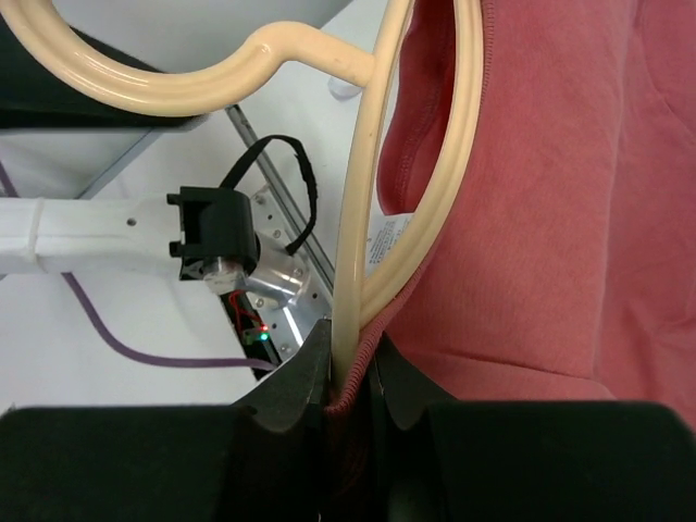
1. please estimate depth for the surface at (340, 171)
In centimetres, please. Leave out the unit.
51.5
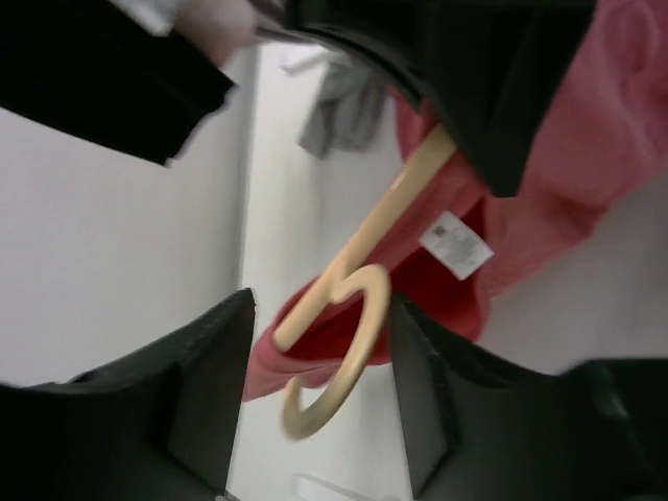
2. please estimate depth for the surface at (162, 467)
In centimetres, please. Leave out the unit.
7.4
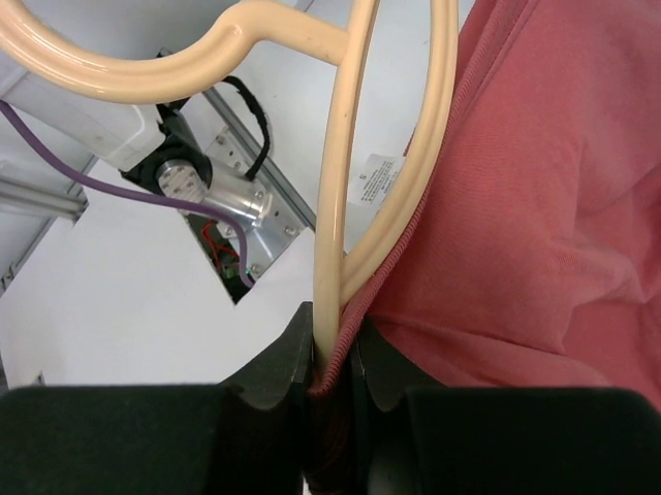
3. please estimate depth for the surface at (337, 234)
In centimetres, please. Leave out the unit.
10.6
